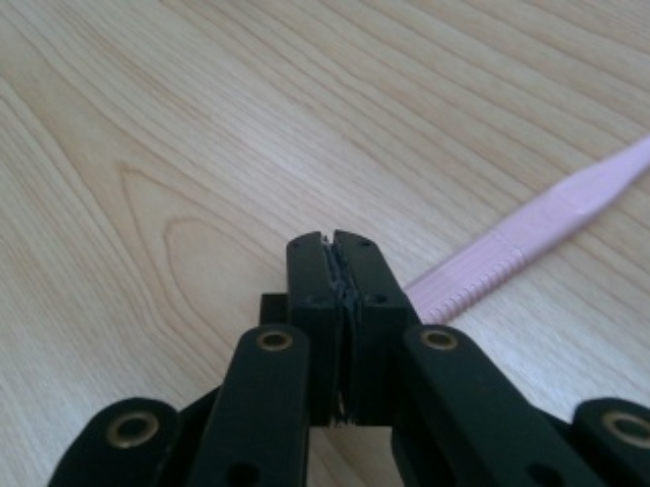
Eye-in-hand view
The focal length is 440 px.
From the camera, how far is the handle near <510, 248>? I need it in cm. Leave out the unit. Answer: 12.0
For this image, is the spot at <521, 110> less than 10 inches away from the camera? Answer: Yes
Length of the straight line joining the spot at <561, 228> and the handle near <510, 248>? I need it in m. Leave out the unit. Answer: 0.014
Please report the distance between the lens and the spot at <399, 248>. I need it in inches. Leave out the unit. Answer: 4.9
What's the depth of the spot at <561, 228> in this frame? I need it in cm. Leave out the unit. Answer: 12.1
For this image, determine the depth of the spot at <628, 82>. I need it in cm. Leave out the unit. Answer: 13.5
